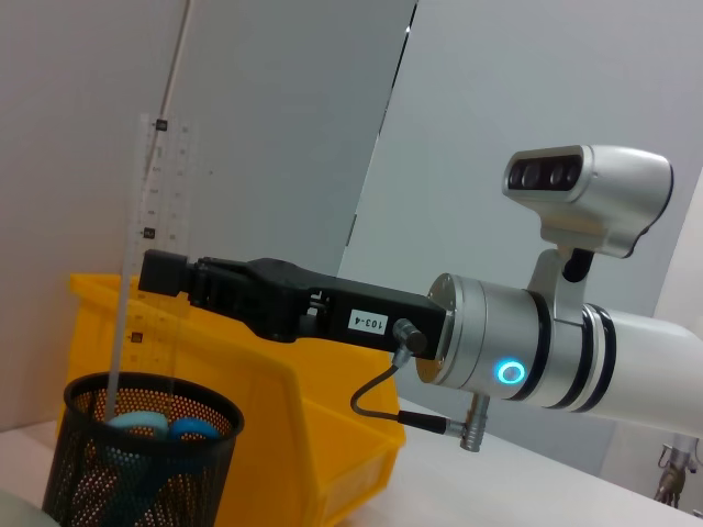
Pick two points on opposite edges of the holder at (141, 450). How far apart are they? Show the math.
Real span ≈ 7.6 cm
Edges: (57, 440), (227, 473)
Span in the image = √((227 − 57)² + (473 − 440)²) = 173 px
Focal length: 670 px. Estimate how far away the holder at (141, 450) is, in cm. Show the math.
Depth = focal length × real span / span in the image = 670 × 7.6 / 173 = 29.4 cm
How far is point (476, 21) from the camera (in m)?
0.84
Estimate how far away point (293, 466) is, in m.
0.38
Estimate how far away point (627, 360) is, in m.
0.34
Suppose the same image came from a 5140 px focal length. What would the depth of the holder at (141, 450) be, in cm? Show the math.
Depth = focal length × real span / span in the image = 5140 × 7.6 / 173 = 225.8 cm
